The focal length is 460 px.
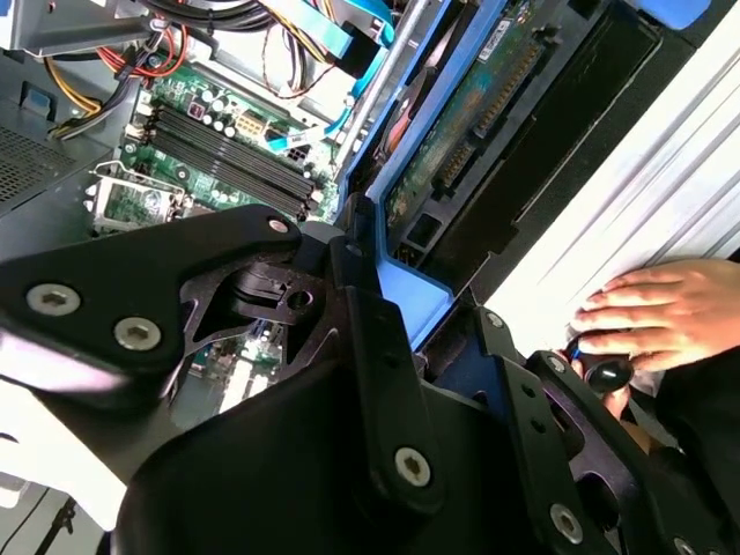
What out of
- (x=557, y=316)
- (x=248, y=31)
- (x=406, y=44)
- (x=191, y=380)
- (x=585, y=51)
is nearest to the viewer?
(x=585, y=51)

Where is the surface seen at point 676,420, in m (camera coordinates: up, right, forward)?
(-0.185, 0.392, 0.575)

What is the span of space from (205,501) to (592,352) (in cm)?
45.2

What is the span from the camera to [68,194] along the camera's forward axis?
0.33 metres

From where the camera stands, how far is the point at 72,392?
64mm

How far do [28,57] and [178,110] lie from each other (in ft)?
0.38

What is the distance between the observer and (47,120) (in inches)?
14.31

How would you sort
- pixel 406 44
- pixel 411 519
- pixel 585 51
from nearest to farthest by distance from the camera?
pixel 411 519 → pixel 585 51 → pixel 406 44

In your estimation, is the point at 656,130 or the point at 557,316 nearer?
the point at 656,130

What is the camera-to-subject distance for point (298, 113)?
0.36 metres

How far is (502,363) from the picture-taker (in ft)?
0.34

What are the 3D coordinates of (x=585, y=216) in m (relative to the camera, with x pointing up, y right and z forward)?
(0.052, 0.194, 0.408)

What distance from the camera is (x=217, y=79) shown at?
343mm

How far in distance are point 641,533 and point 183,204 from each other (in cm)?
38.5

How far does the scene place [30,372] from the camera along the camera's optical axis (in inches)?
2.45

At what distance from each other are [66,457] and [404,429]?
0.163ft

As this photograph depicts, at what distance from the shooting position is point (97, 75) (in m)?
0.35

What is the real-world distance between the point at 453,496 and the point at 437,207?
0.259ft

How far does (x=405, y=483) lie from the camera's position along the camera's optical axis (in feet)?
0.20

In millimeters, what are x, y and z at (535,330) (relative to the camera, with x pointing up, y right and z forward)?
(-57, 174, 474)

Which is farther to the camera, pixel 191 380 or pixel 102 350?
pixel 191 380

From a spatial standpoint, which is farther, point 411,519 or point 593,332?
point 593,332
